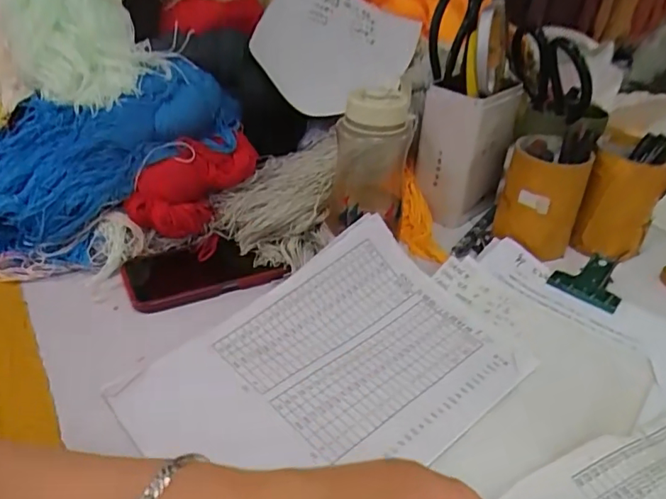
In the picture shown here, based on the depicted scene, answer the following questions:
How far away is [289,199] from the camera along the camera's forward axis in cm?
58.4

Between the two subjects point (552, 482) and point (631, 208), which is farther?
point (631, 208)

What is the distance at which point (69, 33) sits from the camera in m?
0.582

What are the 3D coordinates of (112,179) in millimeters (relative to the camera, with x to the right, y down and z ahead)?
(-219, -69, 539)

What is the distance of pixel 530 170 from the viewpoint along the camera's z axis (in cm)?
58.2

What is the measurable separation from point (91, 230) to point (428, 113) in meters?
0.385

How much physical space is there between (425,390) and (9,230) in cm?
44.9

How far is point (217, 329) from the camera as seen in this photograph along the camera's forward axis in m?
0.487

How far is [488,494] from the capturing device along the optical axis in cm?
36.2

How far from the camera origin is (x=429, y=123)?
2.050ft

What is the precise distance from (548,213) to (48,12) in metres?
0.552

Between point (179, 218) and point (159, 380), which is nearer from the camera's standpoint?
point (159, 380)

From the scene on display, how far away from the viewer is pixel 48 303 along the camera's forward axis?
50.8 cm

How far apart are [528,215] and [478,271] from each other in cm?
8.6

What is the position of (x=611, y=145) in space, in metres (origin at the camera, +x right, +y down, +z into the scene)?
(0.321, -0.120, 0.625)

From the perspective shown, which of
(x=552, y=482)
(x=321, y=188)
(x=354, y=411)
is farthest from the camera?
(x=321, y=188)

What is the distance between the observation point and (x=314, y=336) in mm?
487

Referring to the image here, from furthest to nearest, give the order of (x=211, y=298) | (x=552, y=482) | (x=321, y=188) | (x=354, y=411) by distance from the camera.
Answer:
(x=321, y=188) > (x=211, y=298) > (x=354, y=411) > (x=552, y=482)

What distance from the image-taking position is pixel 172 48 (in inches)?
22.89

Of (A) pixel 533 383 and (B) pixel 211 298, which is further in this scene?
(B) pixel 211 298

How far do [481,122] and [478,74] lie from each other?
5.5cm

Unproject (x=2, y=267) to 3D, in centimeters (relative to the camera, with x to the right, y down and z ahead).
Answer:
(-32.4, 1.8, 53.1)

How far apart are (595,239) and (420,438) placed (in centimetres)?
35.0
